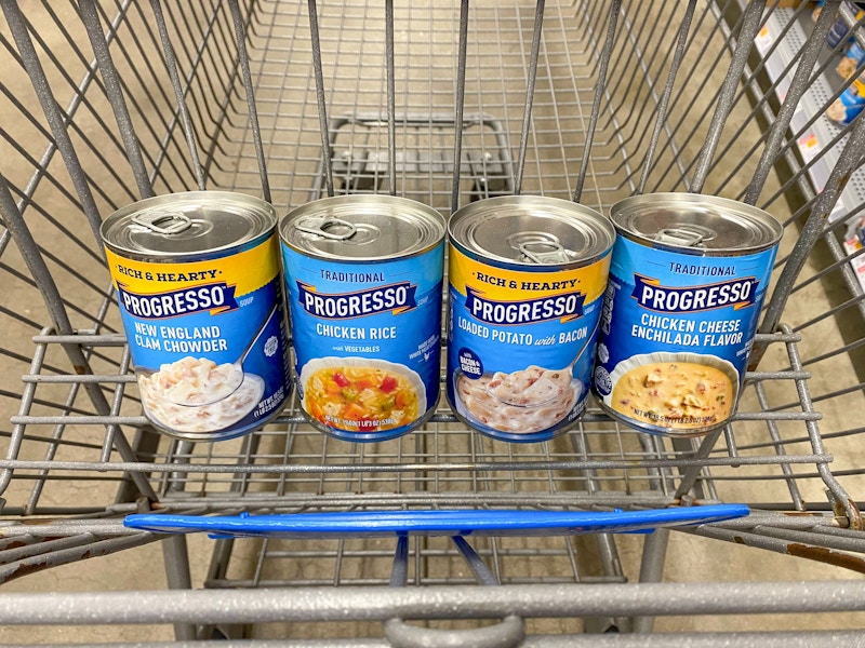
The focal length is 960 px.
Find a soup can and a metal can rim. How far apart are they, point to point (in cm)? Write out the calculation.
Soup can: at (201, 310), depth ~ 43.9 cm
Metal can rim: at (184, 201), depth ~ 48.9 cm
Difference across the image ~ 6.0 cm
Depth difference = 48.9 - 43.9 = 5.0 cm
Straight-line distance = sqrt(difference across the image**2 + depth difference**2) = sqrt(6.0**2 + 5.0**2) = 7.8 cm
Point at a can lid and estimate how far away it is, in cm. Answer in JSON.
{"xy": [188, 224], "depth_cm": 47.2}
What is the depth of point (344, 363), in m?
0.458
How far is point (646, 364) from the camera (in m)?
0.464
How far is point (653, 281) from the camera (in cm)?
44.5
